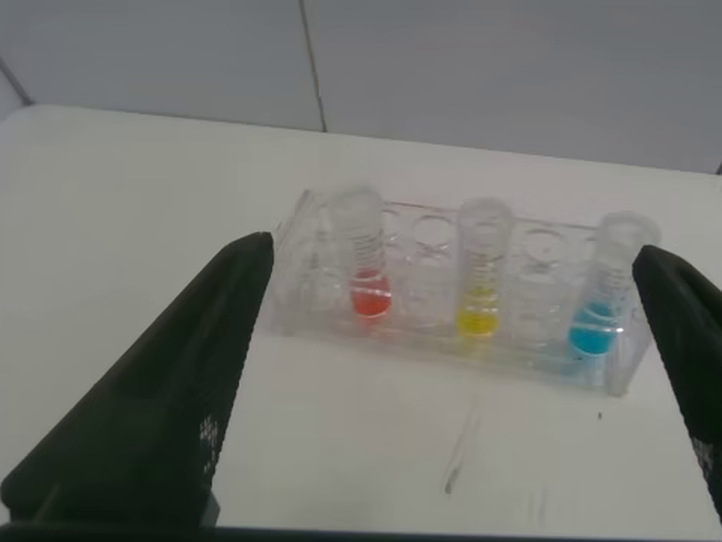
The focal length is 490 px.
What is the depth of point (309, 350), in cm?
34.9
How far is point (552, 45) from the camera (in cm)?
41.2
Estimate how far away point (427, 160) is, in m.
0.49
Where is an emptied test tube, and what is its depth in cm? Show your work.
Position in the image: (352, 250)
Edges: (338, 254), (384, 250)
Size in the image = sqrt((384 - 338)^2 + (254 - 250)^2) = 46 px
Actual size ≈ 3.3 cm
Distance from the camera = focal length * actual size / size in the image = 490 * 3.3 / 46 = 35.2 cm
